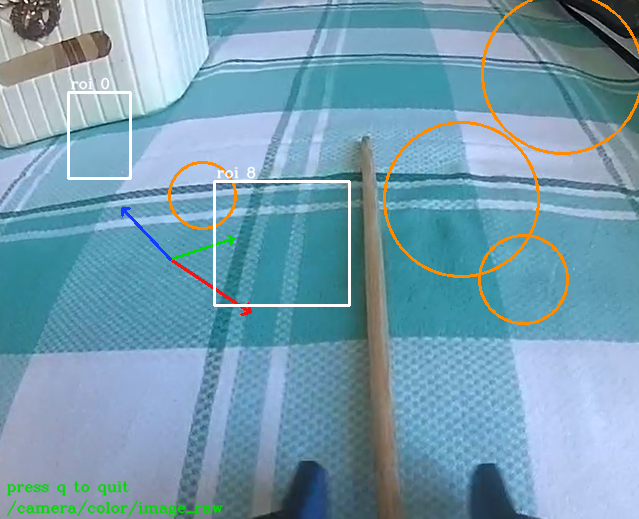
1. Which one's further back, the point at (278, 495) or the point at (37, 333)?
point at (37, 333)
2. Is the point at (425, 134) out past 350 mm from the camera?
No.
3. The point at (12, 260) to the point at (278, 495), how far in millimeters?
183
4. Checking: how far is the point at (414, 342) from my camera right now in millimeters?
157
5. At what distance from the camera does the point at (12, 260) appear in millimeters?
216
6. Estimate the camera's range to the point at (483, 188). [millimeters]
216
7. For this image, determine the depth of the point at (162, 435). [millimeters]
141
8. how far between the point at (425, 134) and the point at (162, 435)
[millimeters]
196
